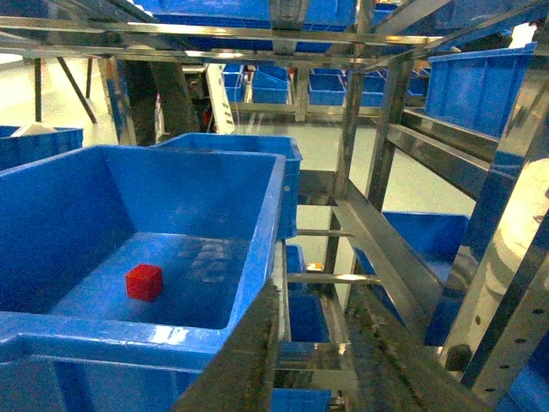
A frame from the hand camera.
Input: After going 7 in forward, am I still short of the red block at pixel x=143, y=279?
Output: Yes
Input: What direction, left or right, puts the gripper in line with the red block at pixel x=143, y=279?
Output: Left
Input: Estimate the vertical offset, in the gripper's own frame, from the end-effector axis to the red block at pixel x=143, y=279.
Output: Down by 9.4 in
